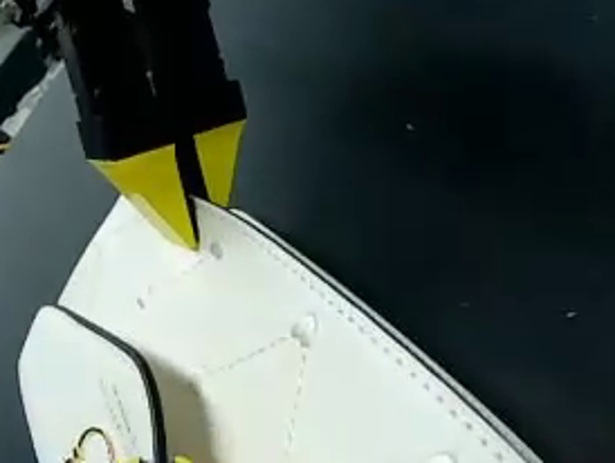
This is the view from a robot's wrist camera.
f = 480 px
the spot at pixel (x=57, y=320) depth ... 0.172m
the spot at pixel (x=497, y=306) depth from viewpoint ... 0.151m
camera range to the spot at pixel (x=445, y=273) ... 0.167m
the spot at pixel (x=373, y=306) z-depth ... 0.176m
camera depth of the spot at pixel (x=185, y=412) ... 0.129m
